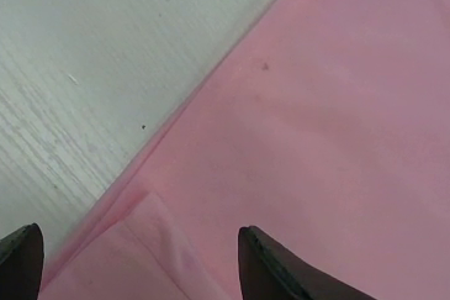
side-to-side offset of the pink cloth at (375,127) from fingertips
Answer:
Roughly 12.3 cm to the right.
What's the approach-axis offset to the pink cloth from the fingertips?
Answer:
Looks like 11.0 cm.
